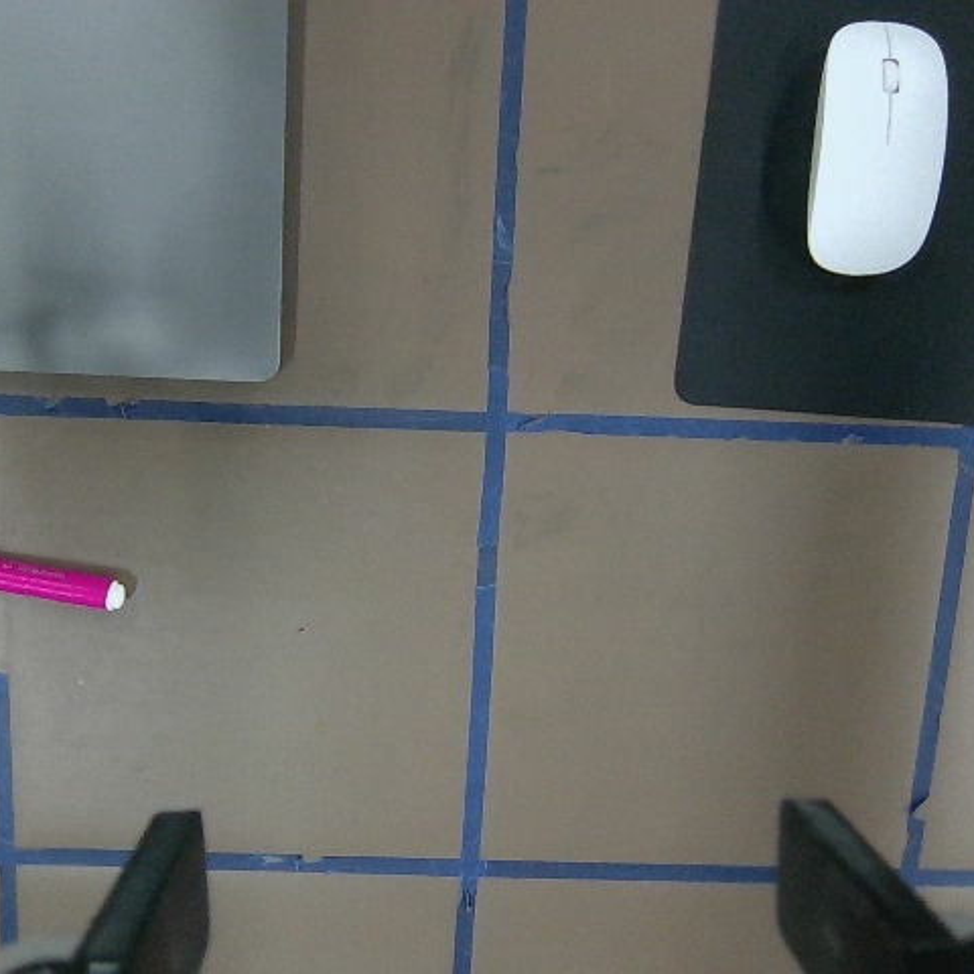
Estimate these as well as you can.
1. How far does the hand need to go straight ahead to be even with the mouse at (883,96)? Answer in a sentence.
The forward offset of the mouse at (883,96) from the gripper's fingertips along the gripper's axis is 0.276 metres.
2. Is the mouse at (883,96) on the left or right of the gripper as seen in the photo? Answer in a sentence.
With the gripper as reference, the mouse at (883,96) sits to the right.
